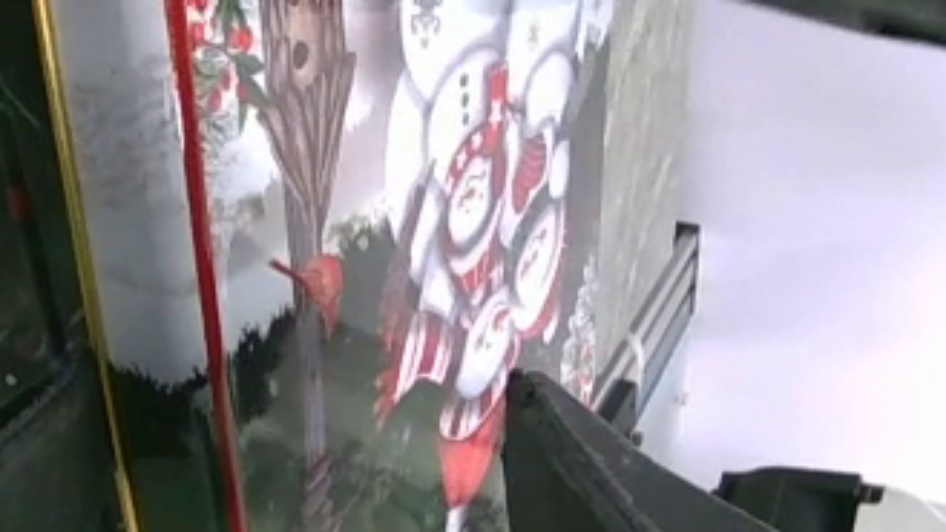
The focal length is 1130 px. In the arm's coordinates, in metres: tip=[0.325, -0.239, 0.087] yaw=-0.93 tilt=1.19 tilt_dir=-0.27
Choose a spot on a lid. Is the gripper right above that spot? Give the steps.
Lid: at (383, 133)
Spot straight below the gripper: (276, 382)
Error right in the image ≈ 0.029 m
Error up in the image ≈ 0.030 m
Image right, in the arm's axes = (cos(yaw), sin(yaw)) = (cos(-0.93), sin(-0.93)) = (0.598, -0.802)
Image up, in the arm's axes = (-sin(yaw), cos(yaw)) = (0.802, 0.598)
Move = error right * image right + error up * image up = 0.029 * (0.598, -0.802) + 0.030 * (0.802, 0.598) = (0.041, -0.005) m
Goal = tip + move = (0.325, -0.239) + (0.041, -0.005) = (0.366, -0.244) m
Distance to move = sqrt(0.041^2 + (-0.005)^2) = 0.041 m
Lined up (within 0.02 m)? 0.041 >= 0.02, so no
